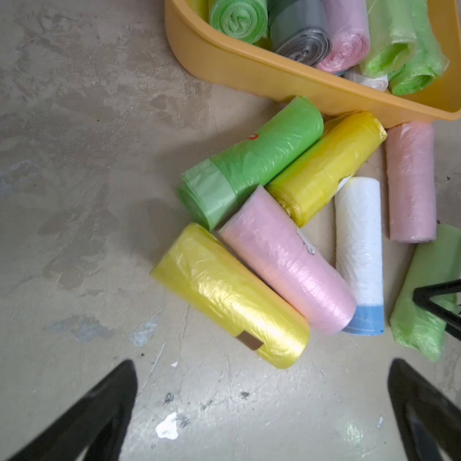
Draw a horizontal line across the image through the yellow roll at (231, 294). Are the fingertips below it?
yes

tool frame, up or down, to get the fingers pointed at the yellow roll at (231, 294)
down

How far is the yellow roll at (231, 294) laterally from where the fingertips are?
left: 2.4 cm

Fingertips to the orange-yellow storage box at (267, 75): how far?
roughly 19.9 cm

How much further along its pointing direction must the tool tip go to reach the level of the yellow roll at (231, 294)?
roughly 8.0 cm

